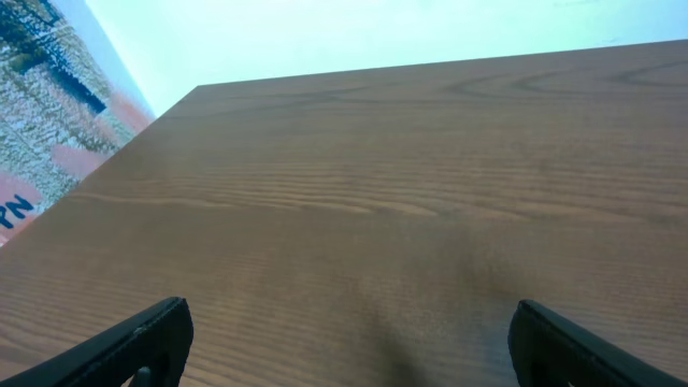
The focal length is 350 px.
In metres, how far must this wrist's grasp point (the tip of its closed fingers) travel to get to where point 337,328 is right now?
0.171

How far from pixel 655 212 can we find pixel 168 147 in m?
0.587

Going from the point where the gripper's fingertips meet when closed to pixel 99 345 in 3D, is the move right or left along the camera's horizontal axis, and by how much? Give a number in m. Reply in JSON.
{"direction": "left", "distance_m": 0.047}

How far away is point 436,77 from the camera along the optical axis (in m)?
0.524

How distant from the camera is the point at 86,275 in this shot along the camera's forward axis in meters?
0.351

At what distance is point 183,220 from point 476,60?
478 mm

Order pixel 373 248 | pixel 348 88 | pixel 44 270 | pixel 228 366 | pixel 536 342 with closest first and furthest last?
pixel 536 342, pixel 228 366, pixel 373 248, pixel 44 270, pixel 348 88

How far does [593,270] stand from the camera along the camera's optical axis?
246 mm

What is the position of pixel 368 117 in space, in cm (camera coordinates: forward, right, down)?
(47.6, 2.9, -10.4)

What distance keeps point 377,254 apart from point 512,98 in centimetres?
28.9

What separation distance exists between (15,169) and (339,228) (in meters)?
0.658

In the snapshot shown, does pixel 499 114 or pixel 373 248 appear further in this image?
pixel 499 114

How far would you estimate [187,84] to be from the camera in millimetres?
766

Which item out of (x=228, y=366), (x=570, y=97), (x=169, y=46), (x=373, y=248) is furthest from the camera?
(x=169, y=46)

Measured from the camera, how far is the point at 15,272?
0.380 m

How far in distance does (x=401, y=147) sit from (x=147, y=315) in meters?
0.355

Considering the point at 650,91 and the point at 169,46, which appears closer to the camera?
the point at 650,91

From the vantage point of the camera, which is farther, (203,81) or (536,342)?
(203,81)

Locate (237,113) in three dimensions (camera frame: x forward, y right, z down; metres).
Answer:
(0.576, -0.181, -0.133)

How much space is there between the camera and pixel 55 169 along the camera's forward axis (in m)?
0.676

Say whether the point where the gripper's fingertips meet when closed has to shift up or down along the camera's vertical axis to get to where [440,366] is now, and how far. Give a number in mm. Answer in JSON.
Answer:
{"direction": "down", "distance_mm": 75}

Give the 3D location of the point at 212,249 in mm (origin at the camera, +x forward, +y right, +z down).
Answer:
(342, -132, 55)

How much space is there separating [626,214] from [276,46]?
1.954 ft

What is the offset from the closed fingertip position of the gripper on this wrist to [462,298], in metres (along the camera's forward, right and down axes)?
(0.156, 0.085, 0.041)

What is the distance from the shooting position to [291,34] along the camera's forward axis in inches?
24.82

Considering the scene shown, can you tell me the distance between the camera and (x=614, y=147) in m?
0.334

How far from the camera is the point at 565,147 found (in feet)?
1.144
